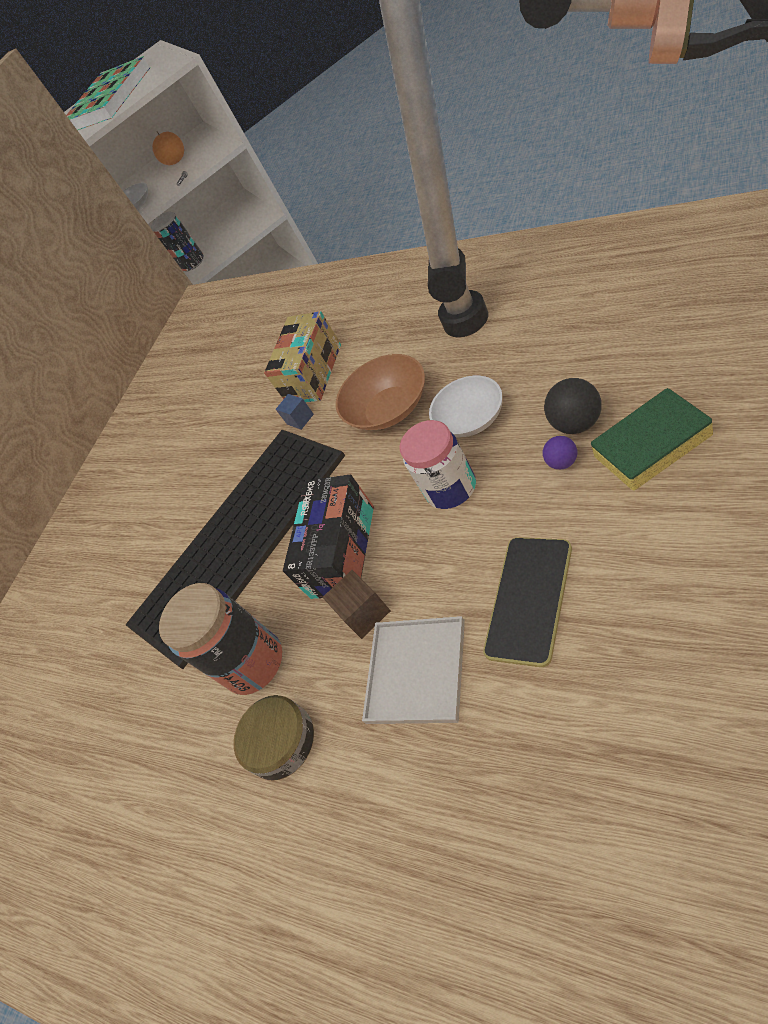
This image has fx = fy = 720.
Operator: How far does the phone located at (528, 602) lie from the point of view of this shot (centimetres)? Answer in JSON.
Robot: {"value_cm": 76.9}
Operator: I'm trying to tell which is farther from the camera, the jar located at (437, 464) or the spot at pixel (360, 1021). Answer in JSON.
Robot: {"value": "jar located at (437, 464)"}
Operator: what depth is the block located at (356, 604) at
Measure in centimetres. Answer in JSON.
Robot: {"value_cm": 80.8}
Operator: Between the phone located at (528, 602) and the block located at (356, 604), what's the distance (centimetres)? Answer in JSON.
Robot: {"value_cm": 18.9}
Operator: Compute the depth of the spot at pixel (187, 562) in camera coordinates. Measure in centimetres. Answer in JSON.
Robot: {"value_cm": 100.1}
